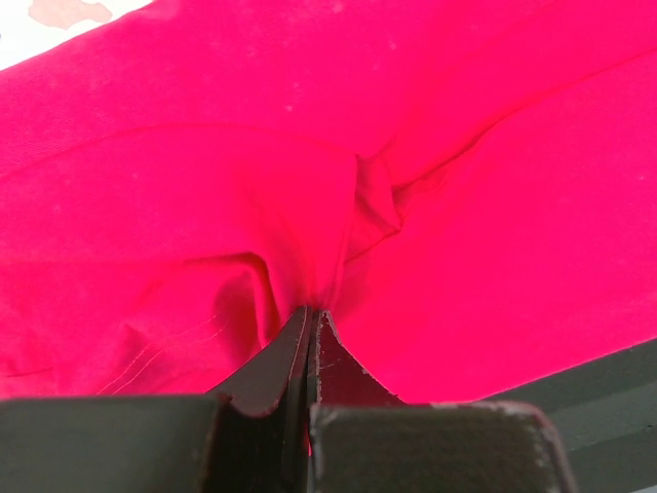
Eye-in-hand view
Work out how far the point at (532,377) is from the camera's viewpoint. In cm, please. 20.7 centimeters
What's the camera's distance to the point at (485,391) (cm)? 21.0 centimeters
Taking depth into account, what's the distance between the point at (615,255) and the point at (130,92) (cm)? 22.1 centimeters
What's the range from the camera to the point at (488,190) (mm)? 174 millimeters
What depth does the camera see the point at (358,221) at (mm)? 171 millimeters
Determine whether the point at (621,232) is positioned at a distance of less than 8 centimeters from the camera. no
